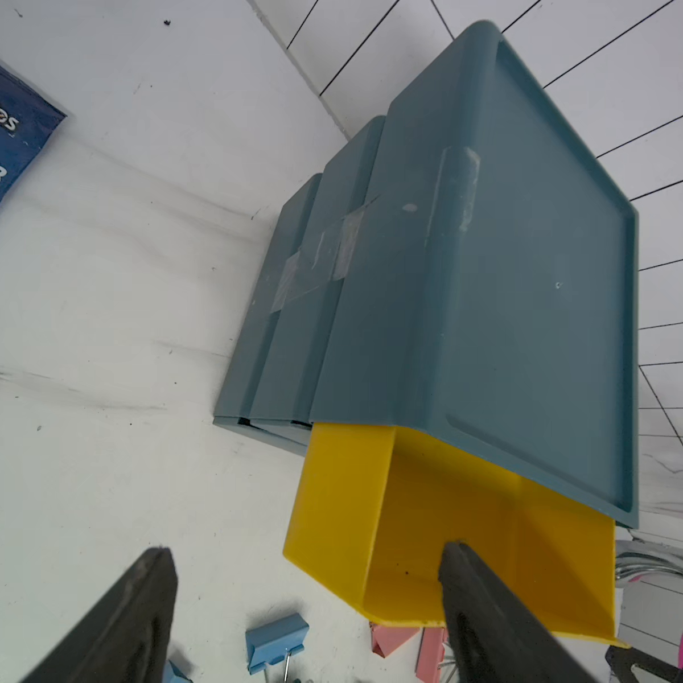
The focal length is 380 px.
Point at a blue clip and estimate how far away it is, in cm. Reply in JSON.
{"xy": [275, 641], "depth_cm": 31.3}
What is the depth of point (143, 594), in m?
0.07
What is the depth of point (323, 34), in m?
0.40
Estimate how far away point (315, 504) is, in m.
0.17
